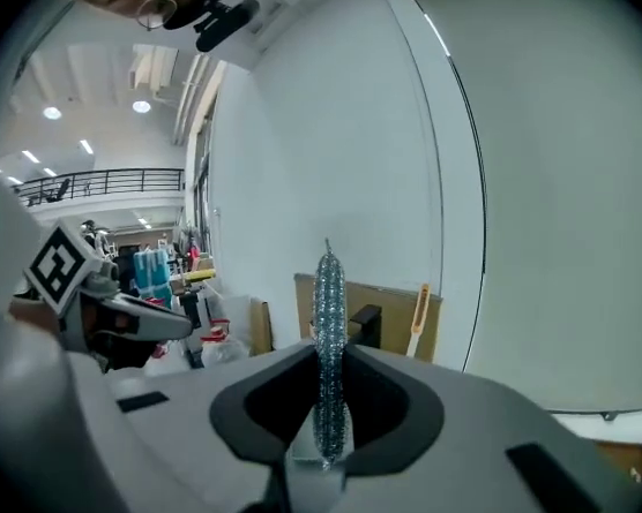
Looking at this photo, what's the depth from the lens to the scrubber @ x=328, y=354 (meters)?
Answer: Roughly 0.095 meters
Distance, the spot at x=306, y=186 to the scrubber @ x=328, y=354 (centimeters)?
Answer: Roughly 72.1 centimeters
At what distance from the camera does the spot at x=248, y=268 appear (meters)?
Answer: Roughly 1.232 meters
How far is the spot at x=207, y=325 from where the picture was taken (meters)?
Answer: Roughly 1.123 meters
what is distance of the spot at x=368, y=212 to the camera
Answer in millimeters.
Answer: Roughly 525 millimeters
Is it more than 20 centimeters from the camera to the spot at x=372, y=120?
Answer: Yep
